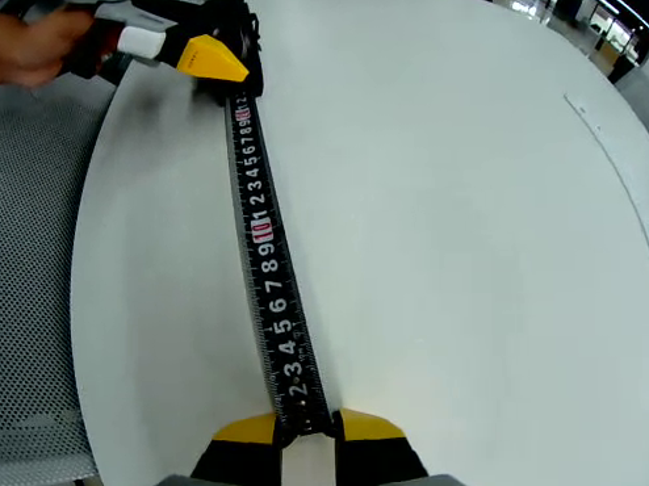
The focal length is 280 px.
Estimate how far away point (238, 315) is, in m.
0.143
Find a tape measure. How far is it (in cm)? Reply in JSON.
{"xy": [289, 367], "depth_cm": 11.9}
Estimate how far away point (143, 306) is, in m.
0.148
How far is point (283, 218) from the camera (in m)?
0.155
